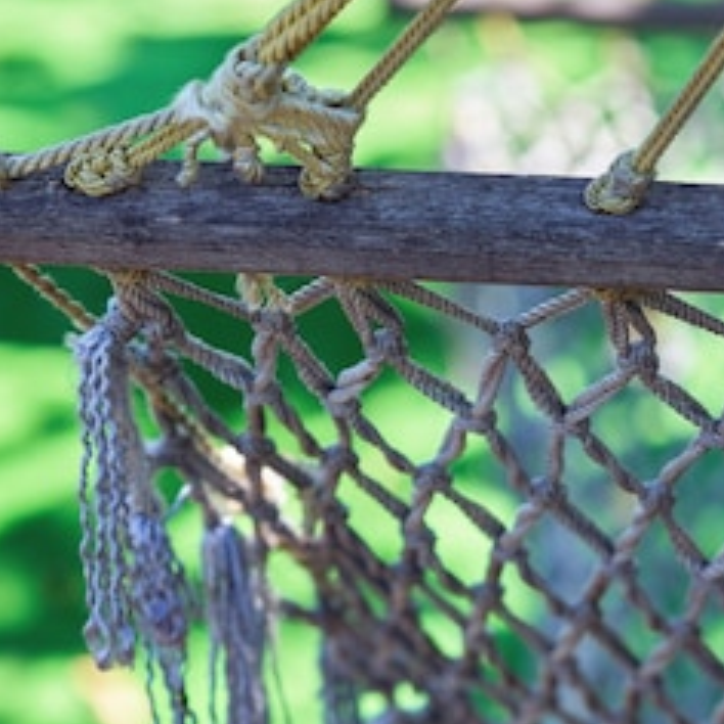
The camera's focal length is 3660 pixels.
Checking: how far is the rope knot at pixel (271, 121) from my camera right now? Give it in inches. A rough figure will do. 54 in or so.
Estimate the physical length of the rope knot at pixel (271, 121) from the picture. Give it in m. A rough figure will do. It comes to about 0.07 m.
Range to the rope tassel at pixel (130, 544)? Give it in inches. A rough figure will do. Looks like 57 in.
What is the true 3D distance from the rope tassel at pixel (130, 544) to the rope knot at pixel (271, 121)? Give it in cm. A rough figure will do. 19 cm or so.
